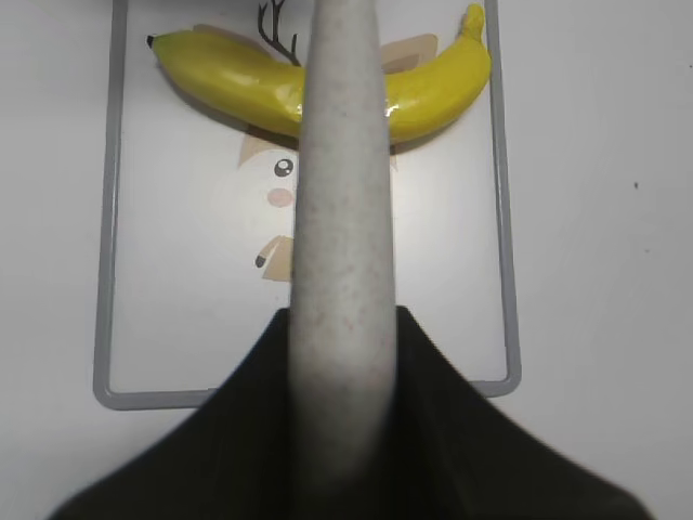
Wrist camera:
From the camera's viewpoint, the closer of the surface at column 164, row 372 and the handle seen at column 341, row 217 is the handle seen at column 341, row 217.
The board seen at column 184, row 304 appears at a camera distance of 279 millimetres.
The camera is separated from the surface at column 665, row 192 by 311 millimetres.
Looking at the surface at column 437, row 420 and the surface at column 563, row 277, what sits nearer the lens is the surface at column 437, row 420.
